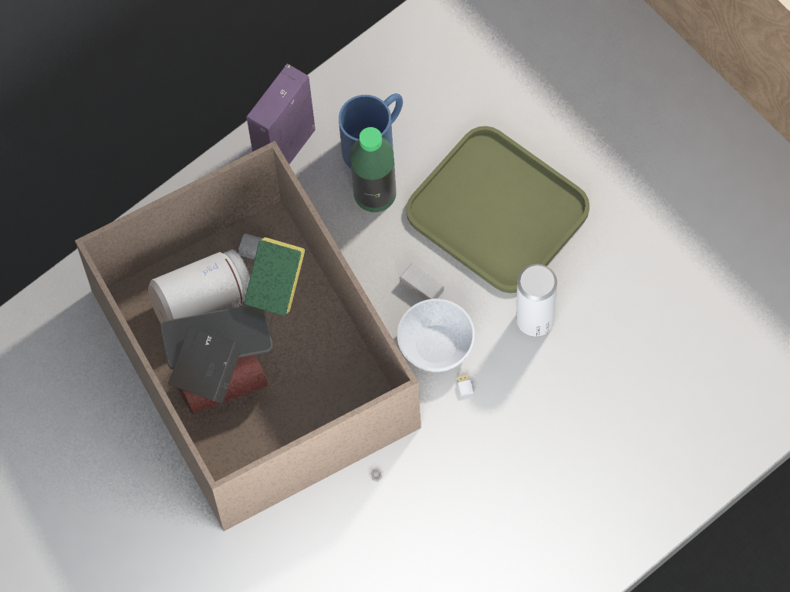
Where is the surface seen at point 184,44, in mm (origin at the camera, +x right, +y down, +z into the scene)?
(-314, -376, 4074)

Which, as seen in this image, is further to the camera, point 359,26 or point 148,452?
point 359,26

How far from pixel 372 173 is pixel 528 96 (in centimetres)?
30.6

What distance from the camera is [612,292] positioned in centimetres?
375.0

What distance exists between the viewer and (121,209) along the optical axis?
4349 mm

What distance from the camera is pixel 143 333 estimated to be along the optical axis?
3.743 meters

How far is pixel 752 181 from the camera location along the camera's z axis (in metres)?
3.810

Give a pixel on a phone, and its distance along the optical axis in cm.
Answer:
(223, 325), 363.4 cm

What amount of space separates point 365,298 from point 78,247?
1.279 feet

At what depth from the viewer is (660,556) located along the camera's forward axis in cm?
359.9

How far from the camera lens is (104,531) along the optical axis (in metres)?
3.635

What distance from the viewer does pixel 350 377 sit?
3.709 m

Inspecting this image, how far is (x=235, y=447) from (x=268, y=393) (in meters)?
0.089

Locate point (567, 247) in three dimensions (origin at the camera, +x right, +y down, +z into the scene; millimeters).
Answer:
(239, -67, 3778)

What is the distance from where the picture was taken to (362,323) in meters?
3.663

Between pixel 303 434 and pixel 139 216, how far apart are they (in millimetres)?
367

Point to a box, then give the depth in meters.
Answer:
(205, 364), 3.585 meters
